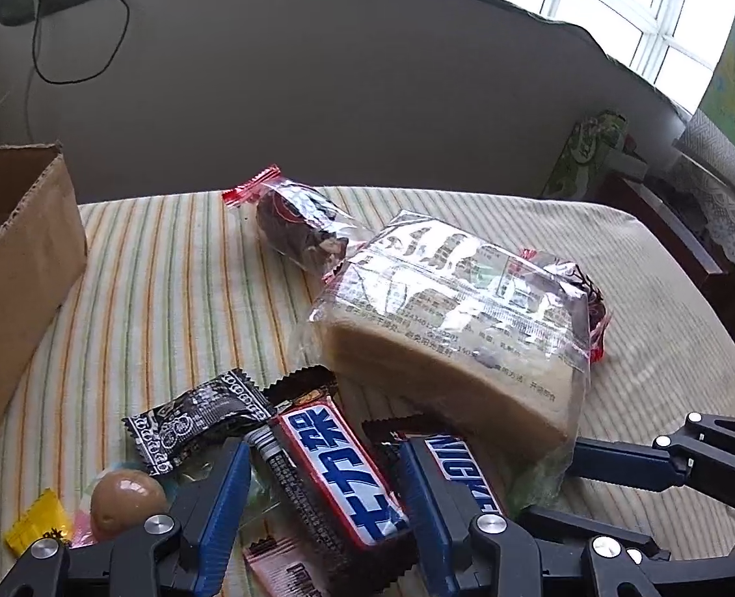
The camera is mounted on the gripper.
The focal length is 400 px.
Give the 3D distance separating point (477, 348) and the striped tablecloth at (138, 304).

0.148 metres

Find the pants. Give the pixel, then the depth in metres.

no pants in view

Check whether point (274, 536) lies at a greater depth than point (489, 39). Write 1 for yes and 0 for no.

0

